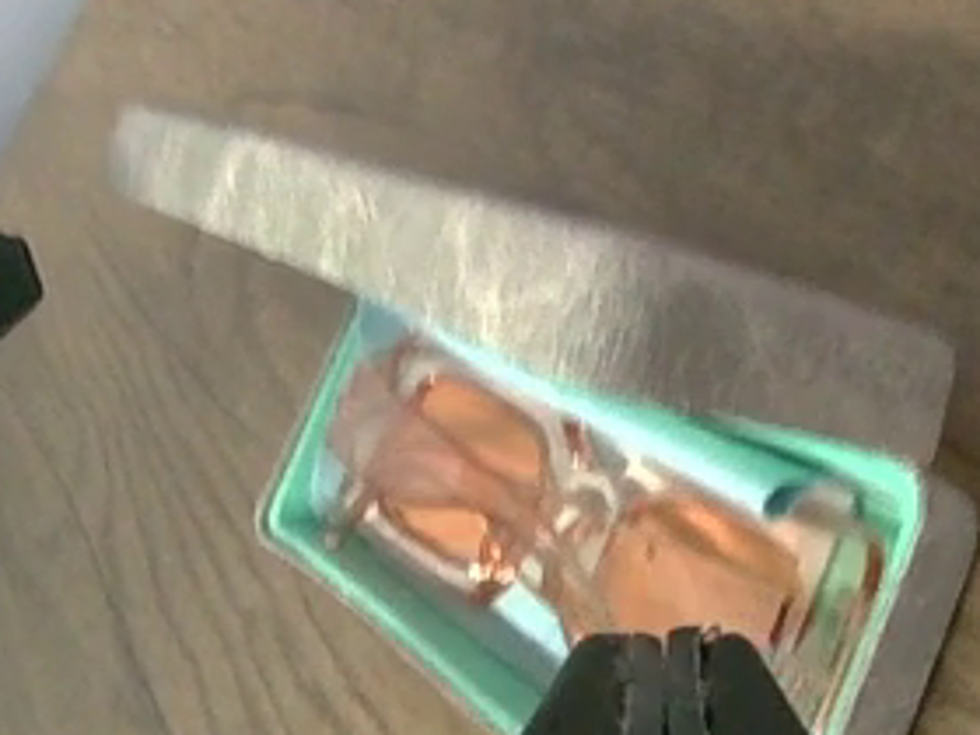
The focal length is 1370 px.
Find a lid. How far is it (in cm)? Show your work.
Position in the image: (603, 309)
Edges: (507, 356), (547, 211)
Apparent size = √((547 − 507)² + (356 − 211)²) = 150 px
True size ≈ 1.7 cm
Depth = focal length × true size ÷ apparent size = 1370 × 1.7 ÷ 150 = 15.5 cm
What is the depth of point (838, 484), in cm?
19.5
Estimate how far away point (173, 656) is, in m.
0.334
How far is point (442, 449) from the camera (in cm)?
27.6
